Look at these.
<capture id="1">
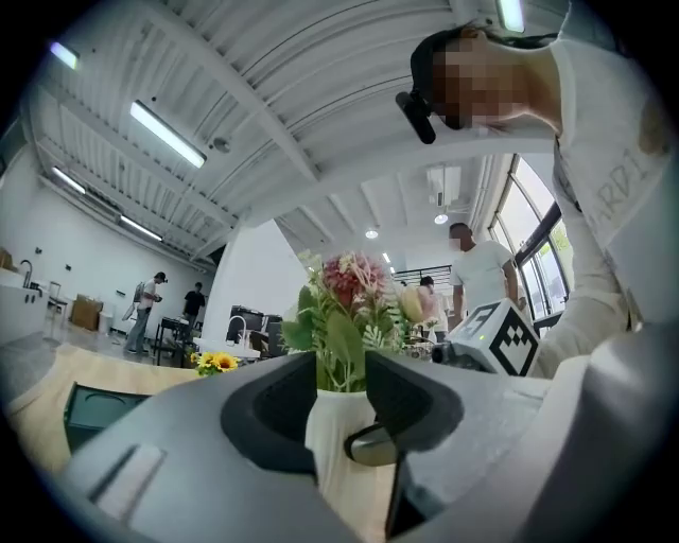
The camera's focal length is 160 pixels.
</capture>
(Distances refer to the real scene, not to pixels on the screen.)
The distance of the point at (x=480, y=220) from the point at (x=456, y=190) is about 1.68 m.
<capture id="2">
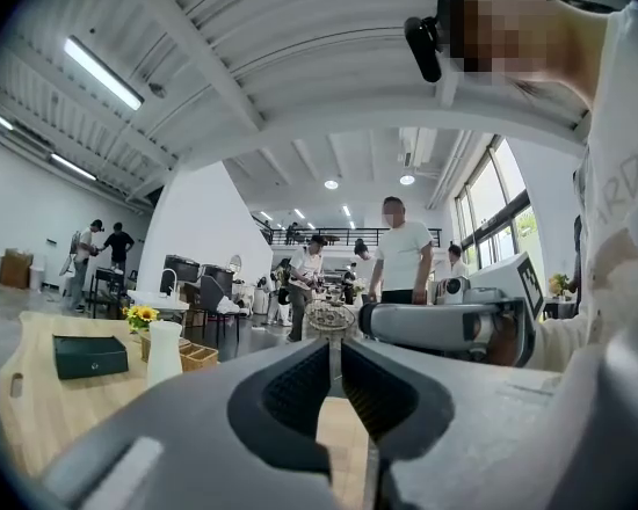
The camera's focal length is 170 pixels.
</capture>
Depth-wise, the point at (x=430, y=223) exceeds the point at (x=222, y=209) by 2.29 m.
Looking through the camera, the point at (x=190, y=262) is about 2.59 m away.
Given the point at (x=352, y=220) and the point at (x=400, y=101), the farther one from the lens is the point at (x=352, y=220).
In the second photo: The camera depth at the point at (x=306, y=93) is 1.34 m.
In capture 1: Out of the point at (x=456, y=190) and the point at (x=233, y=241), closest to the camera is the point at (x=233, y=241).
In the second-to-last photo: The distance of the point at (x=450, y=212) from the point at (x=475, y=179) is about 1.76 m.
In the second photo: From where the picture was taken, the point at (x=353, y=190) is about 6.51 m away.
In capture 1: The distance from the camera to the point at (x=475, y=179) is 3.70 m.
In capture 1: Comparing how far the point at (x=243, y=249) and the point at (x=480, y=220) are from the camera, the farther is the point at (x=480, y=220).
